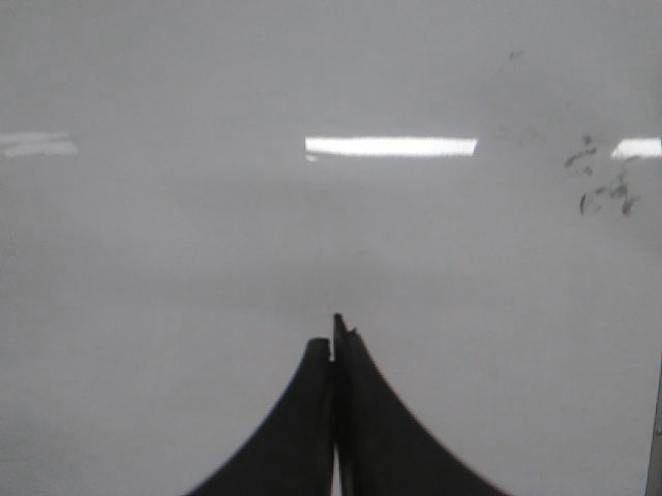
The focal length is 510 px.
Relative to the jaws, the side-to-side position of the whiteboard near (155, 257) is 133 mm left.
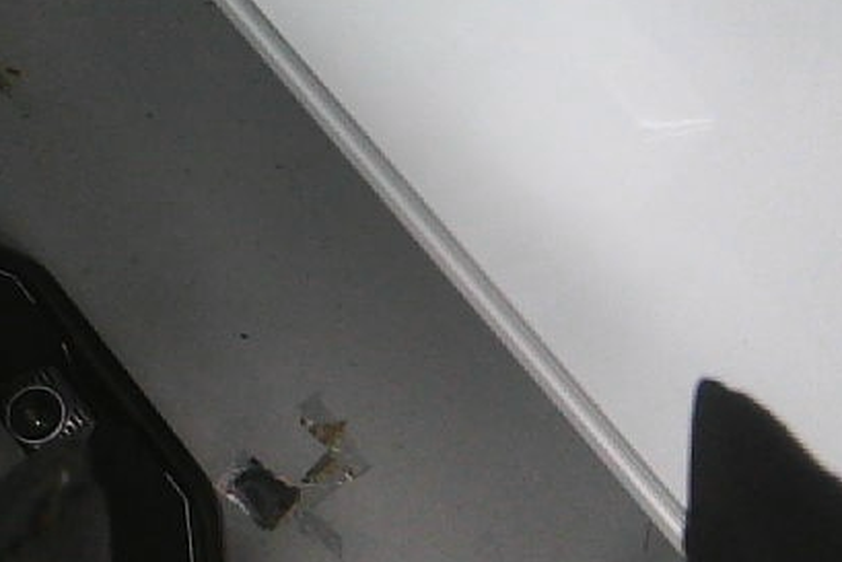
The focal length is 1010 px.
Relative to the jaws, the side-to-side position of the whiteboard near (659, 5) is 83 mm right.
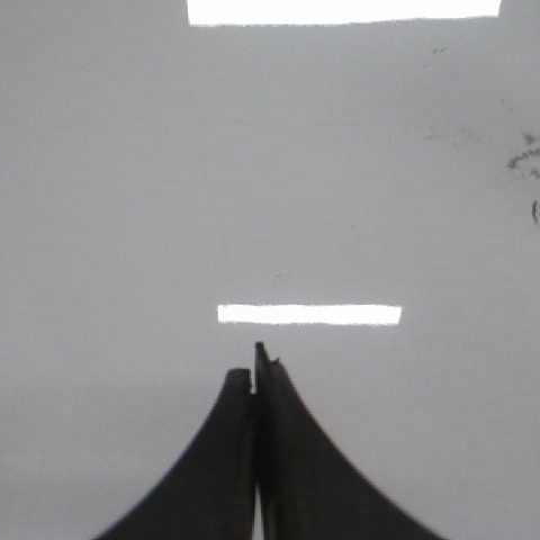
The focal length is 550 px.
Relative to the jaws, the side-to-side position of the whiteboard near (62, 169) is 123 mm left.
